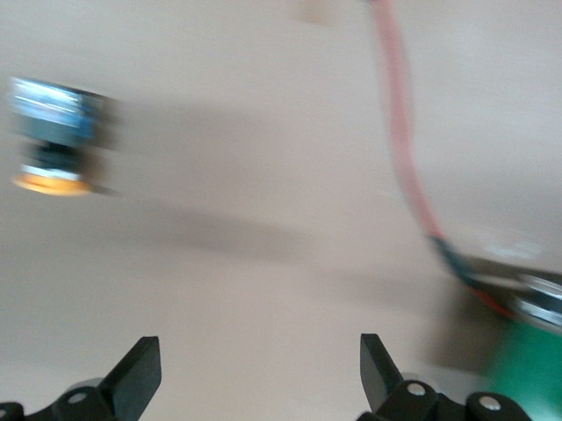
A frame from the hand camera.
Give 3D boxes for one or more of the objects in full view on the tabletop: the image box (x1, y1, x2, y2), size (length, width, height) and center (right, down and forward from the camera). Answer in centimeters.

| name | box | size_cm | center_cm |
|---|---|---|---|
| blue and orange object | [11, 78, 103, 196] | [7.8, 7.0, 2.8] | [-17.7, -5.6, 25.5] |

